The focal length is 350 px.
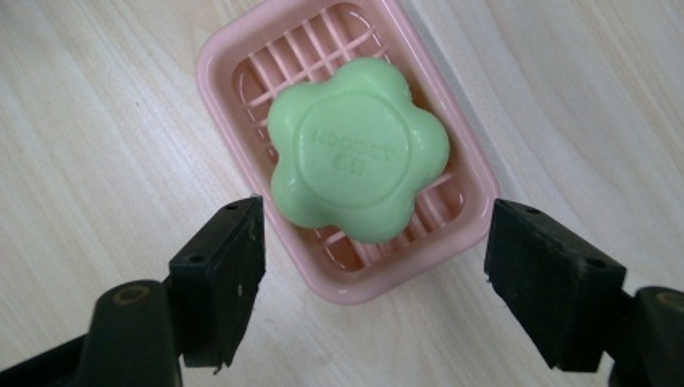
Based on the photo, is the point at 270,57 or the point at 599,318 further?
the point at 270,57

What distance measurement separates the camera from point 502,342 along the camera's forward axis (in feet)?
0.55

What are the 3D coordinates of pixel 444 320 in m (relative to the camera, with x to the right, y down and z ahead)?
(0.050, 0.061, 0.169)

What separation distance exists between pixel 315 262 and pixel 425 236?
0.05 m

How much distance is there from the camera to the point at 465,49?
0.16 meters

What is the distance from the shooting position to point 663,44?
154 millimetres

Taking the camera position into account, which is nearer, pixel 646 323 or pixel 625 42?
pixel 646 323

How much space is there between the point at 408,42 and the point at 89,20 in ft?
0.53

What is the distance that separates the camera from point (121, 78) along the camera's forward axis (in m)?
0.18

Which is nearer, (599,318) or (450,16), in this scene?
(599,318)

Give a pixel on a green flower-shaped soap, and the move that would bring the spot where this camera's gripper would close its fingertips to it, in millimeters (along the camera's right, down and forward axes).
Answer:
(360, 150), offset (-3, -20, 3)

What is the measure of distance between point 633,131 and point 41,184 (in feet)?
0.95

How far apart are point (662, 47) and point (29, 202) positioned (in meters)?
0.31

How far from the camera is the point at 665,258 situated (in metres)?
0.16

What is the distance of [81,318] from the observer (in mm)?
184

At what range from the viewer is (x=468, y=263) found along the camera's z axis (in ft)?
0.55

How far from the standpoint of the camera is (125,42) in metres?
0.17

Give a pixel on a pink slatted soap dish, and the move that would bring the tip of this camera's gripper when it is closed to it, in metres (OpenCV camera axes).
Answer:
(225, 55), offset (-0.055, -0.061, 0.027)

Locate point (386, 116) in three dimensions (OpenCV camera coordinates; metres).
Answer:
(0.015, -0.025, 0.115)
